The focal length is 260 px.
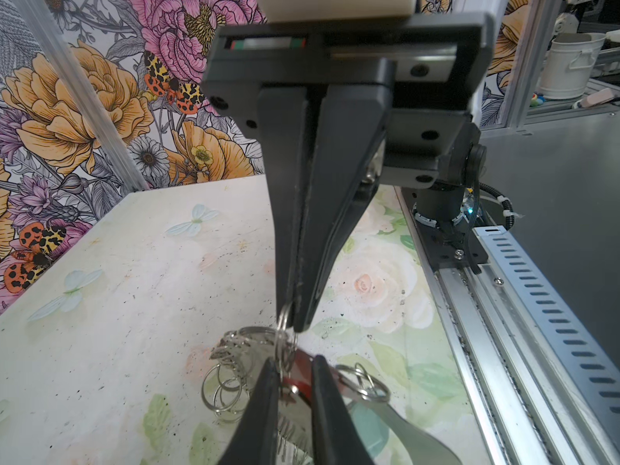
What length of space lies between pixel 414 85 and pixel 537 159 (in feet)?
1.858

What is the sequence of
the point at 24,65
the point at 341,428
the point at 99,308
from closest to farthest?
the point at 341,428, the point at 99,308, the point at 24,65

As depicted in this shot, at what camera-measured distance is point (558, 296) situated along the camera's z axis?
0.311 meters

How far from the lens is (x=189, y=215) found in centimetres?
57.7

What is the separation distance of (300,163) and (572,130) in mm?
738

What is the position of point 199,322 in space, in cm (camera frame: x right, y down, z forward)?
(-15.4, 11.6, 36.0)

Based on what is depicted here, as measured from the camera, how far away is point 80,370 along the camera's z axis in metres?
0.333

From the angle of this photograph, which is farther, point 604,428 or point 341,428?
point 604,428

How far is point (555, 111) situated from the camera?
2.077 ft

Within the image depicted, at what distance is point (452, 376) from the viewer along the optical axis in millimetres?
269

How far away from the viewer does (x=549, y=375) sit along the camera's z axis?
10.17 inches

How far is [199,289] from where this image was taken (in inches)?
15.96

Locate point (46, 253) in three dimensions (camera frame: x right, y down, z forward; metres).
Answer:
(-0.582, 0.044, 0.548)

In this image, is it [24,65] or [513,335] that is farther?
[24,65]

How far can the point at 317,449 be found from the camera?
0.224ft

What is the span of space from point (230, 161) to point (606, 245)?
2.445ft

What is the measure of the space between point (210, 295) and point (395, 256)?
0.282 metres

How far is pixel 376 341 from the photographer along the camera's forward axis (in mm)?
305

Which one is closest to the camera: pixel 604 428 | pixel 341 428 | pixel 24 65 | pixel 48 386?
pixel 341 428

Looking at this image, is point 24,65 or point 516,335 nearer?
point 516,335

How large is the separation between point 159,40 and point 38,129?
32.7cm

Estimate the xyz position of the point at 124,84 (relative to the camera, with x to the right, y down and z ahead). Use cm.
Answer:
(-47.0, -35.1, 62.8)

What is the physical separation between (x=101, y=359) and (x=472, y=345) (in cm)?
45.3
